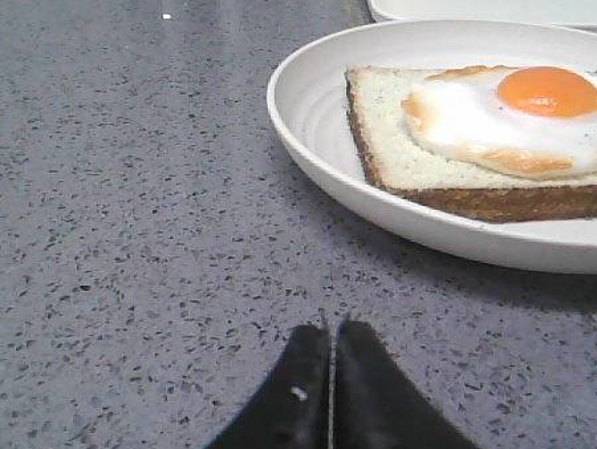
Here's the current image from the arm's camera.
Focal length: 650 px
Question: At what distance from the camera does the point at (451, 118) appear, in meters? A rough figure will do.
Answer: About 0.25 m.

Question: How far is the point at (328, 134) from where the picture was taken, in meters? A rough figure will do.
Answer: About 0.28 m.

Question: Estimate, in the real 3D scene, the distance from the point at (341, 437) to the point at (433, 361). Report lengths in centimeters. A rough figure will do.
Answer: About 8 cm.

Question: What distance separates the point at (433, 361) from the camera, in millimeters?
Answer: About 177 mm.

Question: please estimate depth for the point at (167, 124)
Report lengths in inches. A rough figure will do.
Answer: About 12 in.

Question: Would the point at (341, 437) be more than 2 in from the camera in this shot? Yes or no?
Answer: Yes.

